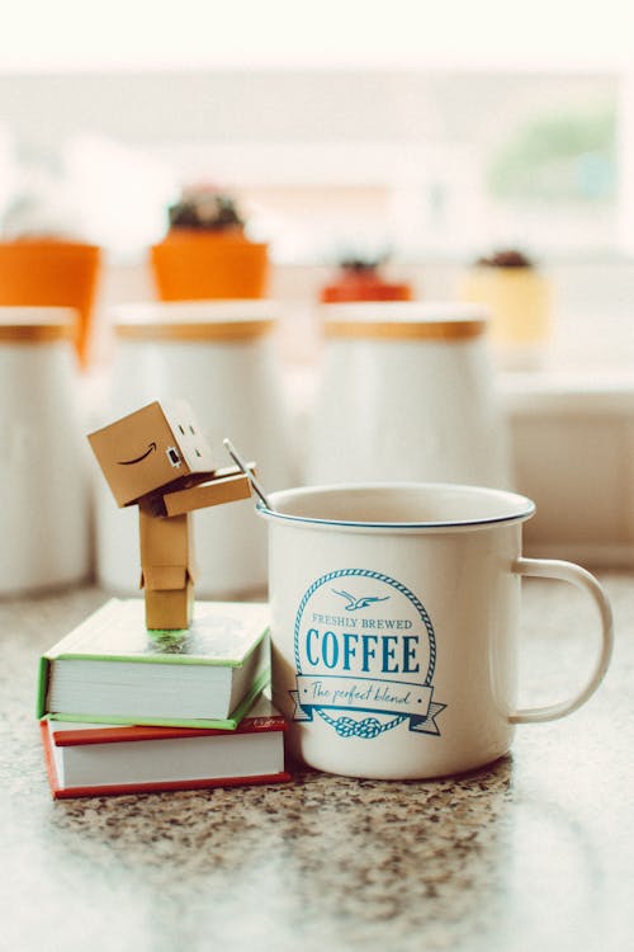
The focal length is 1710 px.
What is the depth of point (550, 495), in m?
1.005
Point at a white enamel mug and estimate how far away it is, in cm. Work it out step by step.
Position in the image: (405, 625)
Endpoints: (349, 485), (463, 769)
Span in pixels = √((463 - 349)² + (769 - 485)²) = 306 px
True span ≈ 10.7 cm
Depth = focal length · true span / span in pixels = 1710 · 10.7 / 306 = 59.8 cm
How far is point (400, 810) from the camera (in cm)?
58.8
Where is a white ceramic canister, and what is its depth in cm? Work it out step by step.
Position in the image: (219, 406)
Endpoints: (197, 594), (204, 302)
Span in pixels = √((204 - 197)² + (594 - 302)²) = 292 px
True span ≈ 15.0 cm
Depth = focal length · true span / span in pixels = 1710 · 15.0 / 292 = 87.8 cm
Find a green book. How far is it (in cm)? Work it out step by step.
Position in the image: (159, 668)
Endpoints: (39, 680), (268, 655)
Span in pixels = √((268 - 39)² + (680 - 655)²) = 230 px
True span ≈ 8.1 cm
Depth = focal length · true span / span in pixels = 1710 · 8.1 / 230 = 60.2 cm
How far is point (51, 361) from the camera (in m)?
0.901
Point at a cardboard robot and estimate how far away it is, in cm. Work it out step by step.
Position in the image: (165, 496)
Endpoints: (155, 403), (180, 626)
Span in pixels = √((180 - 155)² + (626 - 403)²) = 224 px
True span ≈ 8.2 cm
Depth = focal length · true span / span in pixels = 1710 · 8.2 / 224 = 62.6 cm
